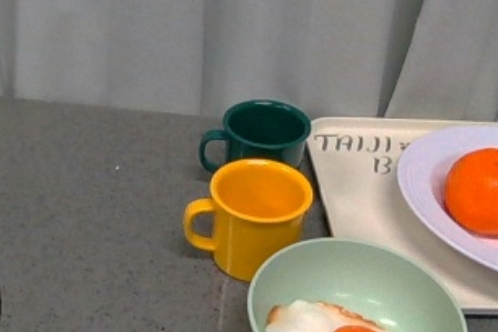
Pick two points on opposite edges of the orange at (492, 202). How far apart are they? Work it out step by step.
True size ≈ 7.1 cm
Edges: (492, 148), (492, 235)
Size in the image = 235 - 148 = 87 px
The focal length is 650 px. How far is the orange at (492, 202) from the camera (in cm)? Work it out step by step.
Depth = focal length · true size / size in the image = 650 · 7.1 / 87 = 53.0 cm
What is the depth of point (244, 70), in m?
0.675
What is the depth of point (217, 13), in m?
0.647
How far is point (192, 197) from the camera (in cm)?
58.3
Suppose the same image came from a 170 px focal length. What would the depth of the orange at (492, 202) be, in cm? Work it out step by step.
Depth = focal length · true size / size in the image = 170 · 7.1 / 87 = 13.9 cm
